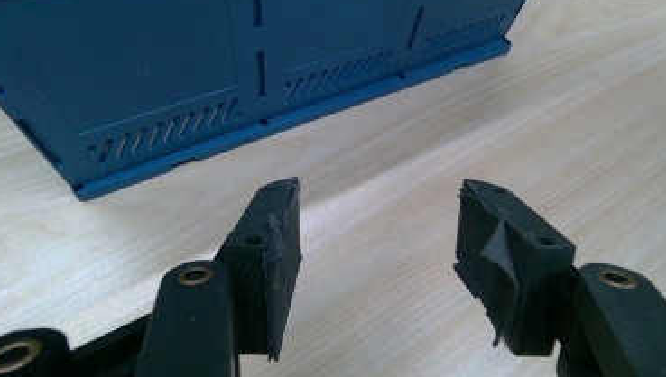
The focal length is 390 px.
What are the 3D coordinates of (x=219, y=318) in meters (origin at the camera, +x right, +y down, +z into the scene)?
(-0.017, 0.020, 0.060)

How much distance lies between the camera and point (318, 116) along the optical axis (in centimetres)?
19.9

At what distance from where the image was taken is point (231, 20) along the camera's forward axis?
138 mm

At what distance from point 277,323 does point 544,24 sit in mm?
285

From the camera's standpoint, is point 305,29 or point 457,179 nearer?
point 305,29

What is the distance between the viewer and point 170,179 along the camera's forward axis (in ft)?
0.571

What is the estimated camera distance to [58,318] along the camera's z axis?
0.460 ft

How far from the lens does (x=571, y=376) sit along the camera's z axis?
2.57 inches

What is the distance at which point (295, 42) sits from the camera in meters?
0.161

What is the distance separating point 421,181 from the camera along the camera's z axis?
188 millimetres

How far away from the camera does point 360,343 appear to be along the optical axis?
145mm

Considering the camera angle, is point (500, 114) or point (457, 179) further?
point (500, 114)

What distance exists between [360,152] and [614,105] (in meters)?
0.166

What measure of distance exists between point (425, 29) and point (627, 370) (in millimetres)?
182

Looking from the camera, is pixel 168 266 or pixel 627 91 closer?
pixel 168 266

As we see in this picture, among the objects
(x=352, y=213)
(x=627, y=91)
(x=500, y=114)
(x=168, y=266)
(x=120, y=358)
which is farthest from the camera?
(x=627, y=91)

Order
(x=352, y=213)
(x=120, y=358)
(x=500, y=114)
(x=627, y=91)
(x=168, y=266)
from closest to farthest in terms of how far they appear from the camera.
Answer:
(x=120, y=358) → (x=168, y=266) → (x=352, y=213) → (x=500, y=114) → (x=627, y=91)

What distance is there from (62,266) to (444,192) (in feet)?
0.531

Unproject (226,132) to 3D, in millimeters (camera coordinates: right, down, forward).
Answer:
(-49, -26, 183)

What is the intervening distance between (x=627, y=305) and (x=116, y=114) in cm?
15.8

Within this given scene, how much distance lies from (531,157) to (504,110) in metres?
0.033

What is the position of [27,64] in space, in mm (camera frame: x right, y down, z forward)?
(-88, -36, 116)

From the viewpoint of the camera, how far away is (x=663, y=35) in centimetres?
27.8
